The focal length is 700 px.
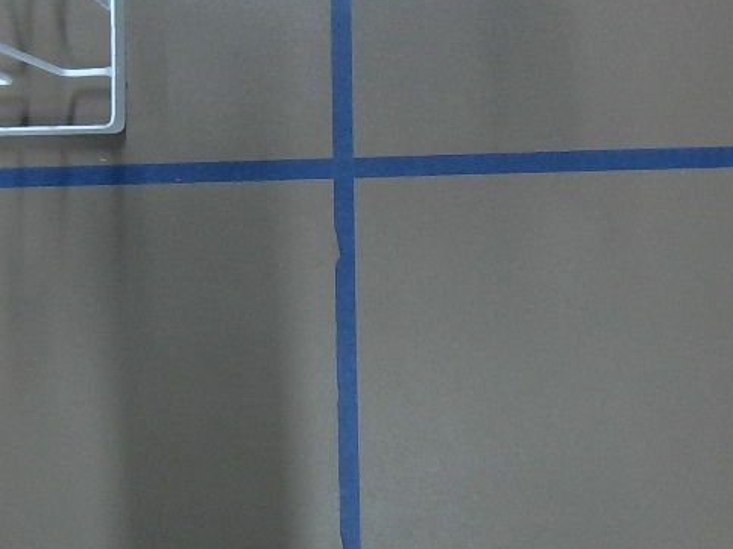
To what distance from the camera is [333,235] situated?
33.8 cm

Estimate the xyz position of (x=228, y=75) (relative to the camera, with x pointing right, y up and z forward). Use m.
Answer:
(-0.067, 0.097, 0.334)

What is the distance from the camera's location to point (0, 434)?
1.142 ft

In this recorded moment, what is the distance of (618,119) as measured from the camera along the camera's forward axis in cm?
33.1

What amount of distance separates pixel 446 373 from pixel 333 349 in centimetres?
5.6

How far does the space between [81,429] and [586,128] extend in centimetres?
28.6

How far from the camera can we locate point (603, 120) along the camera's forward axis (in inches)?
13.03

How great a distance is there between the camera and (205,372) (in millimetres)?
343

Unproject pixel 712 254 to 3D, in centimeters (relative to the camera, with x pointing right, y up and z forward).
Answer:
(16.2, 1.0, 33.4)

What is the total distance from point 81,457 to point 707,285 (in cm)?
31.3

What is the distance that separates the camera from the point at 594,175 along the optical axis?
0.333 m

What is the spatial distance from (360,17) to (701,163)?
0.174 meters

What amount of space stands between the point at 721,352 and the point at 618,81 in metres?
0.136

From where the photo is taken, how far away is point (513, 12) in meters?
0.329

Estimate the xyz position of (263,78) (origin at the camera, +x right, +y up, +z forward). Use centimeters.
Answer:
(-5.0, 9.5, 33.4)

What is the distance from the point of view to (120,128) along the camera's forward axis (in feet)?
1.101

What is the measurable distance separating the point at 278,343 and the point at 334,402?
0.040 metres

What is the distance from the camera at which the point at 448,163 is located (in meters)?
0.334
